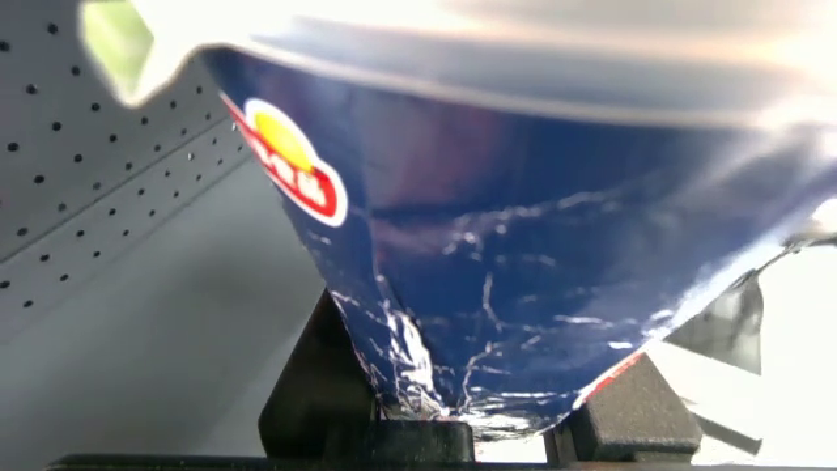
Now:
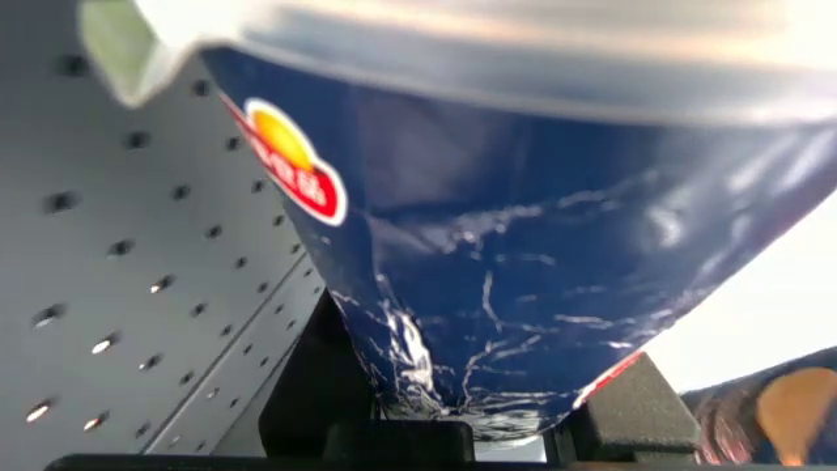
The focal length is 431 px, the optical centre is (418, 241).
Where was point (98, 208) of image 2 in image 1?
[70, 42]
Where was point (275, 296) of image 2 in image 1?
[165, 160]
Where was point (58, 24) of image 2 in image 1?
out of view
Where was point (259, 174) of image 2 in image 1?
hidden
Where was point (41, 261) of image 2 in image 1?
[37, 56]
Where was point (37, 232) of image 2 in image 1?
[39, 40]
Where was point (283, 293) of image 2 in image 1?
[171, 162]
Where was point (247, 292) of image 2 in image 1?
[146, 145]
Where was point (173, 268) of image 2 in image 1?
[102, 100]
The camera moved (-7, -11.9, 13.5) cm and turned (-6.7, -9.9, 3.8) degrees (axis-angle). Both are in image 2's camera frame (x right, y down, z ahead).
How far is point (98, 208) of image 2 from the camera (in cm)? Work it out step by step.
Same point in image 1: (70, 42)
Lens distortion: small
With the camera's turn undone = (70, 42) rotated by (6.7, 9.9, -3.8) degrees = (151, 26)
Parallax in y = 26 - 208 = -182 px
Pixels from centre = 26 - 241 = -215 px
Depth = (focal length × move down - pixels from centre × move ahead) / parallax = (431 × (-11.9) - (-215) × 13.5) / (-182) = (-5128.9 - (-2902.5)) / (-182) = -2226.4 / (-182) = 12.2 cm
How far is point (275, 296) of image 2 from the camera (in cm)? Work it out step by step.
Same point in image 1: (165, 160)
Lens distortion: small
With the camera's turn undone = (165, 160) rotated by (6.7, 9.9, -3.8) degrees = (246, 129)
Parallax in y = 129 - 296 = -167 px
Pixels from centre = 129 - 241 = -112 px
Depth = (focal length × move down - pixels from centre × move ahead) / parallax = (431 × (-11.9) - (-112) × 13.5) / (-167) = (-5128.9 - (-1512)) / (-167) = -3616.9 / (-167) = 21.7 cm
